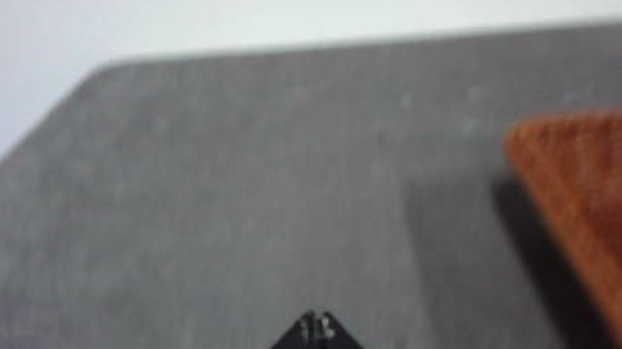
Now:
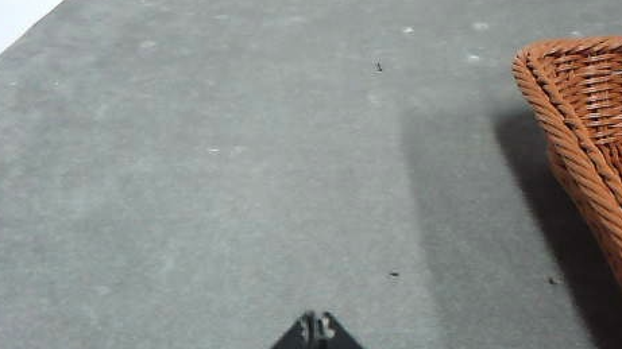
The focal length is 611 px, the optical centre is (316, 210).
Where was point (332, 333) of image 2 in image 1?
on the gripper
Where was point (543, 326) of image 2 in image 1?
out of view
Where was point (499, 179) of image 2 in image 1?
[498, 245]
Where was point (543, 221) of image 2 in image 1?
[541, 286]
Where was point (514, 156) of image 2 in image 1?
[511, 222]
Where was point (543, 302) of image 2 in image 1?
out of view
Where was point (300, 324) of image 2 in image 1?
on the gripper
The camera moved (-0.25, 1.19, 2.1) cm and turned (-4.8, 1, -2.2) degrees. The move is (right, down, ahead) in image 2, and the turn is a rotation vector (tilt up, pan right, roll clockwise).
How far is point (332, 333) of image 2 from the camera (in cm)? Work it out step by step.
In image 1: it moves with the camera, so can't triangulate
Estimated depth ≈ 11.9 cm
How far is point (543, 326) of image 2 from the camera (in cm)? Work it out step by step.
In image 1: out of view, so can't triangulate
Estimated depth ≈ 27.0 cm
